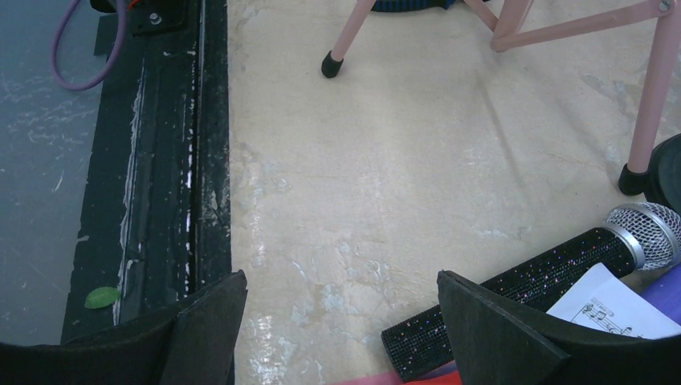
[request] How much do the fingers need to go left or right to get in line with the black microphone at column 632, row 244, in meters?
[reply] 0.204 m right to line up with the black microphone at column 632, row 244.
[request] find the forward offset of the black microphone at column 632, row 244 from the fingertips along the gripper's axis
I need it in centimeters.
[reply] The black microphone at column 632, row 244: 7.0 cm.
